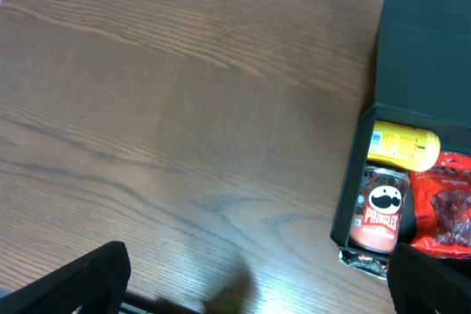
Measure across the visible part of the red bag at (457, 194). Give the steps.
Physical size ~ 14.1 cm
Opposite edges: (457, 153), (457, 257)
Size in pixels = 257 - 153 = 104 px
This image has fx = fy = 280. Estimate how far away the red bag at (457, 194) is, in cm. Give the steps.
Distance = focal length * physical size / size in pixels = 280 * 14.1 / 104 = 38.0 cm
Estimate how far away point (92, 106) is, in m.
0.478
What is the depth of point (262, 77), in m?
0.455
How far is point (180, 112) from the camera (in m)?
0.462
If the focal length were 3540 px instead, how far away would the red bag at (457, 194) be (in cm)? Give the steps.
Distance = focal length * physical size / size in pixels = 3540 * 14.1 / 104 = 479.9 cm
